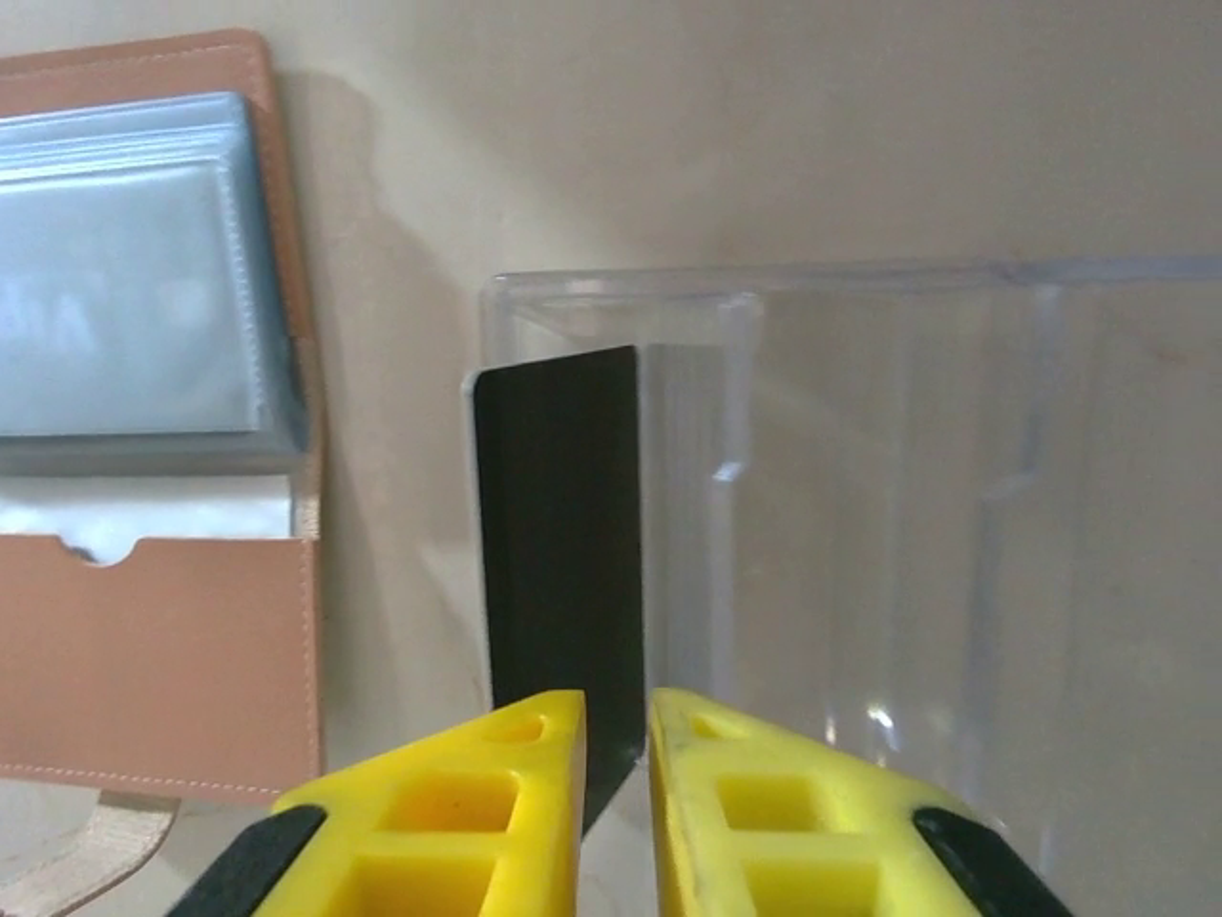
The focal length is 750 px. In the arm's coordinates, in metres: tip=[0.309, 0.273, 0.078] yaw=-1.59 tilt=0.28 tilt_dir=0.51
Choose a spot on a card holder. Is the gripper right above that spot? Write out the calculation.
Card holder: at (159, 673)
Spot straight below the gripper: (652, 589)
Offset right in the image ≈ -0.112 m
Offset up in the image ≈ -0.031 m
Image right, in the arm's axes = (cos(yaw), sin(yaw)) = (cos(-1.59), sin(-1.59)) = (-0.019, -1.000)
Image up, in the arm's axes = (-sin(yaw), cos(yaw)) = (1.000, -0.019)
Move = offset right × image right + offset up × image up = -0.112 × (-0.019, -1.000) + (-0.031) × (1.000, -0.019) = (-0.029, 0.113) m
New position = tip + move = (0.309, 0.273) + (-0.029, 0.113) = (0.280, 0.386) m
Length of the move = √((-0.029)² + 0.113²) = 0.117 m
Lined up (within 0.02 m)? 0.117 ≥ 0.02, so no
